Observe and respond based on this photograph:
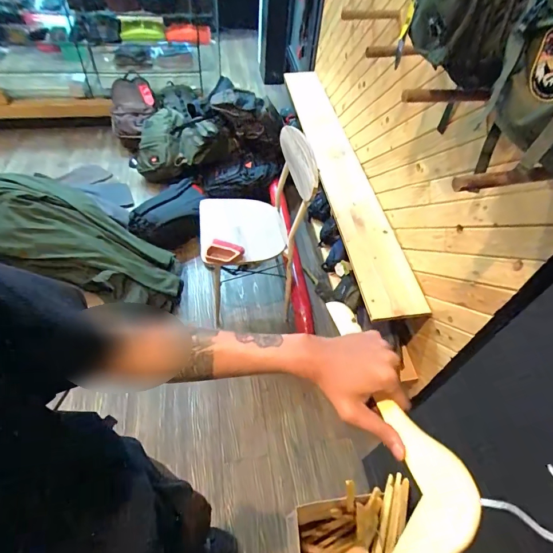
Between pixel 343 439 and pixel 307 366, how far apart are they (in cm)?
116.6

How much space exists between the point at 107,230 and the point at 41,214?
0.870 ft

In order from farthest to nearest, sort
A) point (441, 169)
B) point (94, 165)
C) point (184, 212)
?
point (94, 165)
point (184, 212)
point (441, 169)

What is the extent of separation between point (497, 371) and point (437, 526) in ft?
1.650

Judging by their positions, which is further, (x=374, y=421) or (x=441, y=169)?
(x=441, y=169)

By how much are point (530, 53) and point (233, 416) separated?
139.8 centimetres

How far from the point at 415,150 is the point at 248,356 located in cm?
102.5

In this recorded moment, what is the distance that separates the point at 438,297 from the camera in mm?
1115

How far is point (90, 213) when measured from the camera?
1.678 m

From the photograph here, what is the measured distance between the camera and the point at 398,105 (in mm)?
1223

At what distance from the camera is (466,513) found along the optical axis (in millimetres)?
302

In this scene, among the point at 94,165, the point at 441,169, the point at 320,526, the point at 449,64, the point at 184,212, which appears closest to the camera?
the point at 449,64

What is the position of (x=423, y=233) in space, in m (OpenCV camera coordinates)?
(0.474, -0.138, 1.173)

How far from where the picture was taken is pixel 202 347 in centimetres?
41.5

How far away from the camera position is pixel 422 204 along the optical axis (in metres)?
1.177

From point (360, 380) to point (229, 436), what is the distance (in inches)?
47.07

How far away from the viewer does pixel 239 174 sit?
7.008 ft

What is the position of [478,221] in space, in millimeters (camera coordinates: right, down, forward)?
(513, -139, 925)

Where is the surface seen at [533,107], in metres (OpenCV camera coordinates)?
(0.373, -0.245, 0.527)

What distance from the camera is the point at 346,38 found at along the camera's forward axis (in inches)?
62.78

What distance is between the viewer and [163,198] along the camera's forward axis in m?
2.015

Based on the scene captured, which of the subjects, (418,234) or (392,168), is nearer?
(418,234)

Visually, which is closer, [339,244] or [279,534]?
[279,534]
